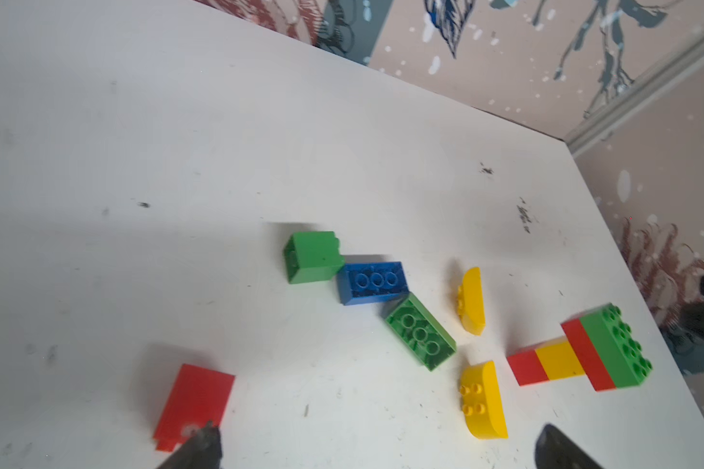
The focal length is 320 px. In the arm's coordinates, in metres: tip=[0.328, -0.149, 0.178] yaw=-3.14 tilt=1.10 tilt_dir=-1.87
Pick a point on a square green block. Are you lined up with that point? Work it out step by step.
Square green block: at (312, 256)
Spot straight below the gripper: (255, 456)
Offset right in the image ≈ 0.013 m
Offset up in the image ≈ 0.133 m
Image right, in the arm's axes = (cos(yaw), sin(yaw)) = (cos(-3.14), sin(-3.14)) = (-1.000, -0.002)
Image up, in the arm's axes = (-sin(yaw), cos(yaw)) = (0.002, -1.000)
Move = offset right * image right + offset up * image up = 0.013 * (-1.000, -0.002) + 0.133 * (0.002, -1.000) = (-0.013, -0.133) m
Goal = tip + move = (0.328, -0.149) + (-0.013, -0.133) = (0.315, -0.282) m
Distance to move = sqrt((-0.013)^2 + (-0.133)^2) = 0.134 m
Lined up (within 0.02 m)? 0.134 >= 0.02, so no
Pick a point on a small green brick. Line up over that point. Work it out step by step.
Small green brick: at (626, 364)
Spot straight below the gripper: (255, 456)
Offset right in the image ≈ 0.275 m
Offset up in the image ≈ 0.065 m
Image right, in the arm's axes = (cos(yaw), sin(yaw)) = (cos(-3.14), sin(-3.14)) = (-1.000, -0.002)
Image up, in the arm's axes = (-sin(yaw), cos(yaw)) = (0.002, -1.000)
Move = offset right * image right + offset up * image up = 0.275 * (-1.000, -0.002) + 0.065 * (0.002, -1.000) = (-0.275, -0.066) m
Goal = tip + move = (0.328, -0.149) + (-0.275, -0.066) = (0.053, -0.215) m
Distance to move = sqrt((-0.275)^2 + (-0.066)^2) = 0.283 m
Lined up to begin with (within 0.02 m)? 0.283 >= 0.02, so no
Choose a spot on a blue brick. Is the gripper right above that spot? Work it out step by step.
Blue brick: at (366, 282)
Spot straight below the gripper: (255, 456)
Offset right in the image ≈ 0.069 m
Offset up in the image ≈ 0.129 m
Image right, in the arm's axes = (cos(yaw), sin(yaw)) = (cos(-3.14), sin(-3.14)) = (-1.000, -0.002)
Image up, in the arm's axes = (-sin(yaw), cos(yaw)) = (0.002, -1.000)
Move = offset right * image right + offset up * image up = 0.069 * (-1.000, -0.002) + 0.129 * (0.002, -1.000) = (-0.069, -0.129) m
Goal = tip + move = (0.328, -0.149) + (-0.069, -0.129) = (0.259, -0.278) m
Distance to move = sqrt((-0.069)^2 + (-0.129)^2) = 0.146 m
Lined up (within 0.02 m)? 0.146 >= 0.02, so no
